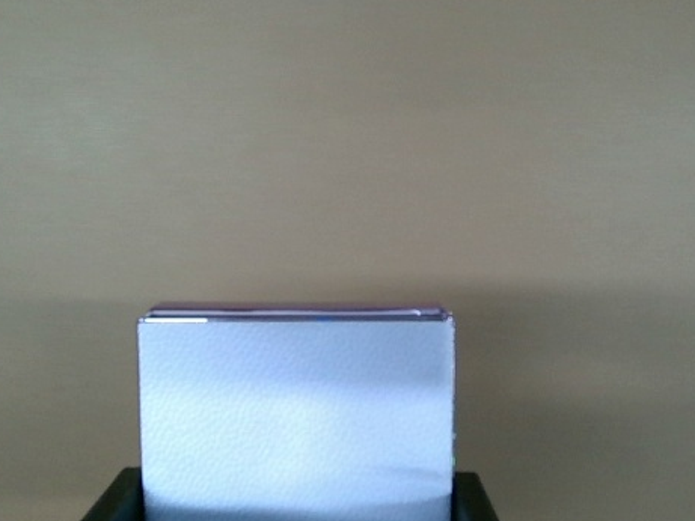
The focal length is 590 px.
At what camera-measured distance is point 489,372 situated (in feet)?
0.886

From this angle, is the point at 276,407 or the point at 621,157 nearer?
the point at 276,407

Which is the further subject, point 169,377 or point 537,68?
point 537,68

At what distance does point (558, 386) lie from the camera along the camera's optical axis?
0.272 meters

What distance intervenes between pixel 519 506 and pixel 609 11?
0.232m

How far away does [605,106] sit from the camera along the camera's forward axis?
263 mm

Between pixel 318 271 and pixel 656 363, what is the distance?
0.165m

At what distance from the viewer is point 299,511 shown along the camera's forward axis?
135 mm

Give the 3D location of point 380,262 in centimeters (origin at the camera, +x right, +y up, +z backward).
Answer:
(1.5, -0.1, -26.4)

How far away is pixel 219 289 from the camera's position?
262mm

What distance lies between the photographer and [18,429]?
263 mm

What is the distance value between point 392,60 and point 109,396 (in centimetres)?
19.8

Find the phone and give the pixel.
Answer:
[296, 414]

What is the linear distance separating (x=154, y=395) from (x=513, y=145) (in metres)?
0.193

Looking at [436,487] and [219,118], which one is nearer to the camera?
[436,487]

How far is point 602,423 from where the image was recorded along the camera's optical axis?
0.274 m

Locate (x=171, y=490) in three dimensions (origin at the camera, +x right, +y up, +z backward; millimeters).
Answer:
(-42, -55, -136)

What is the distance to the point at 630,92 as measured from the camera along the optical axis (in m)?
0.263
